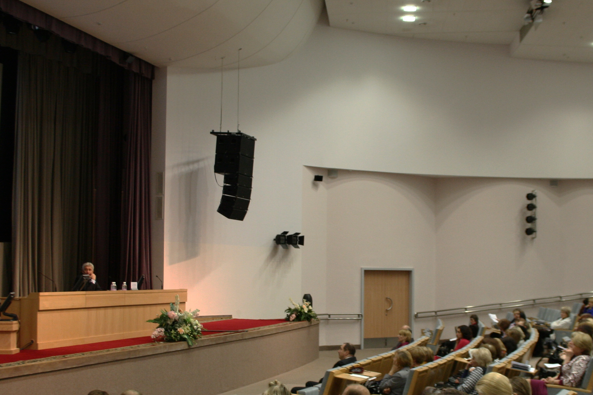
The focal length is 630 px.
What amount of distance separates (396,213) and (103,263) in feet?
19.6

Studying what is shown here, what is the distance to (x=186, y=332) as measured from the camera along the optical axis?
738 cm

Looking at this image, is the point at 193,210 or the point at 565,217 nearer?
the point at 193,210

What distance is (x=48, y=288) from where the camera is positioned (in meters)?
10.3

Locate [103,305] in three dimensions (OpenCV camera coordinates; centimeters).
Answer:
(-222, 127, 748)

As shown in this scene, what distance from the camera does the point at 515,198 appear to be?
1357 cm

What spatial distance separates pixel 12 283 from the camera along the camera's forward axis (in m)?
10.0

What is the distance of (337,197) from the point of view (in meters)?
12.9

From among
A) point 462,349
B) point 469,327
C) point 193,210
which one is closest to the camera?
point 462,349

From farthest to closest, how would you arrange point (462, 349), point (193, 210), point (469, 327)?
point (193, 210) > point (469, 327) > point (462, 349)

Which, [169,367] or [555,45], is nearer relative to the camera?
[169,367]

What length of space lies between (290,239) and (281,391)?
7.69 metres

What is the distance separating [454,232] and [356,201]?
2.46 m

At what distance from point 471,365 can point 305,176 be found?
7300 millimetres

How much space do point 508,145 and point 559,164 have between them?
1240mm

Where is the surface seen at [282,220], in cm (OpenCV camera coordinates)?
(-24, 44, 1189)

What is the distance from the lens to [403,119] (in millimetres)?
13093

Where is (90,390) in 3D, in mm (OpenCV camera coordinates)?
(-1909, 1812, 5954)

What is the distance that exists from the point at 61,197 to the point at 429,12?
23.7ft

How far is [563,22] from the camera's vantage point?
11448 millimetres

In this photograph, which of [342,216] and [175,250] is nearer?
[175,250]

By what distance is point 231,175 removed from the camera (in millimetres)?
10318

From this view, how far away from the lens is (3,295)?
32.7 feet
